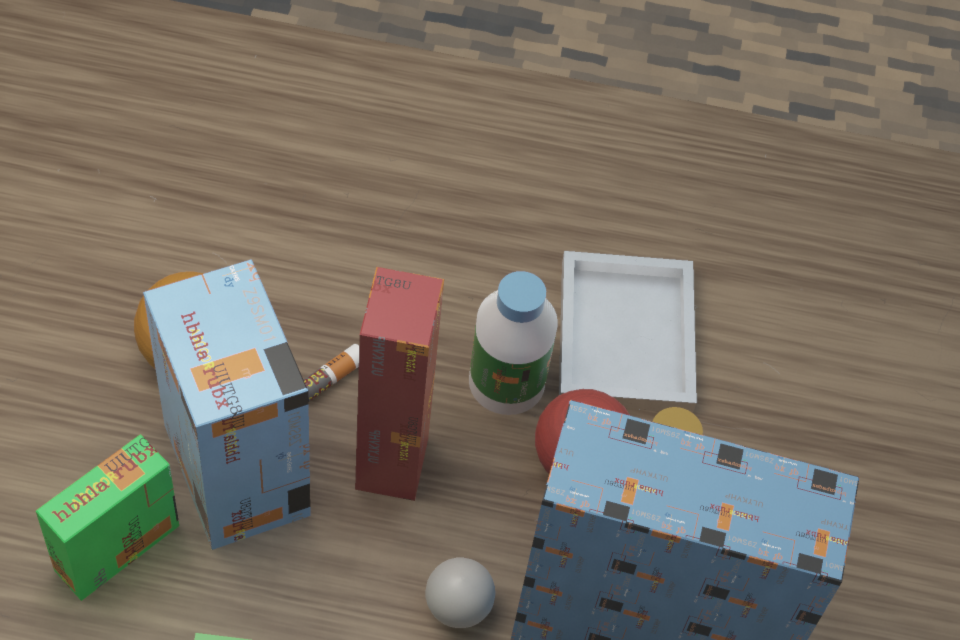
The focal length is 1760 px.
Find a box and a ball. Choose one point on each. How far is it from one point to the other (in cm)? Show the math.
Box: at (231, 402), depth ≈ 98.0 cm
Ball: at (460, 592), depth ≈ 105.8 cm
Offset in the image plane ≈ 17.3 cm
Depth offset = 105.8 − 98.0 = 7.8 cm
Straight-line distance = √(offset in the image plane² + depth offset²) = √(17.3² + 7.8²) = 19.0 cm
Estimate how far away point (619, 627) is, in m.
1.03
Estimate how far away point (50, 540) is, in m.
1.04
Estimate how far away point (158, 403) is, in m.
1.16
